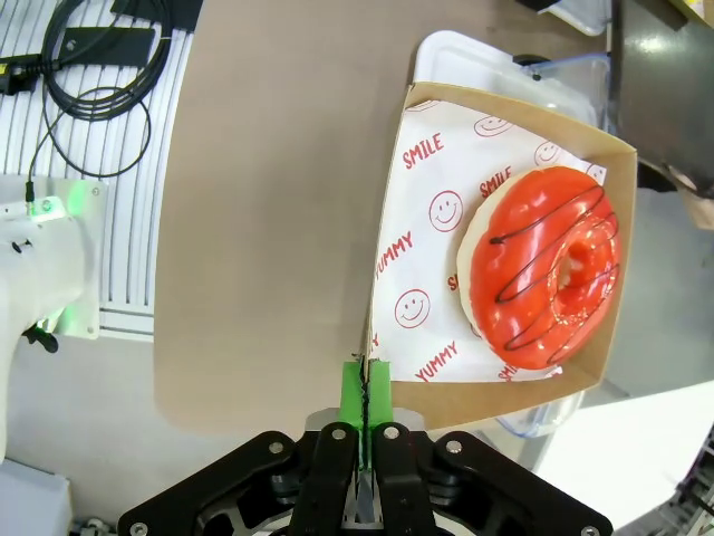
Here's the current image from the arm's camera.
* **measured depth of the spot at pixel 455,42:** 0.413 m
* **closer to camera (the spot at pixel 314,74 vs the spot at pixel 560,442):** the spot at pixel 314,74
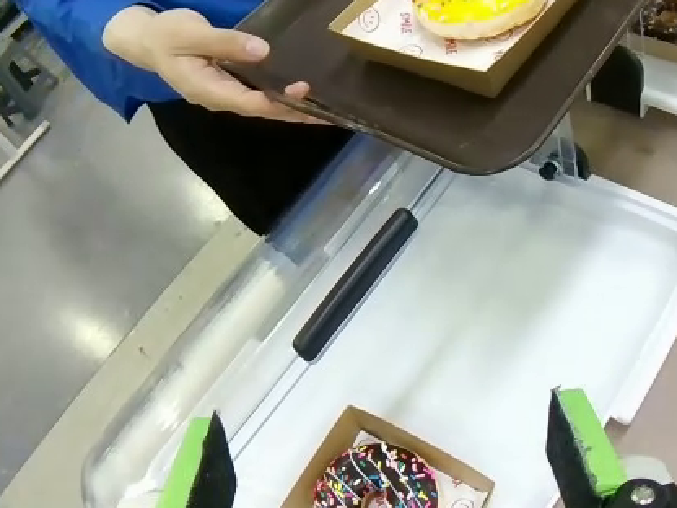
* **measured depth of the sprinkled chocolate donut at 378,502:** 0.384 m
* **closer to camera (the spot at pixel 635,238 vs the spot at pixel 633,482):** the spot at pixel 633,482
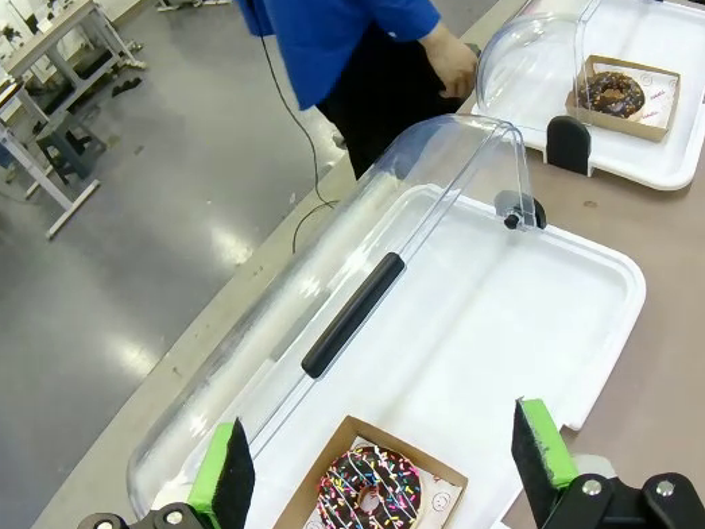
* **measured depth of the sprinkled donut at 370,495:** 0.376 m
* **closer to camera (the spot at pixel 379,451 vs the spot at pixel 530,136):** the spot at pixel 379,451
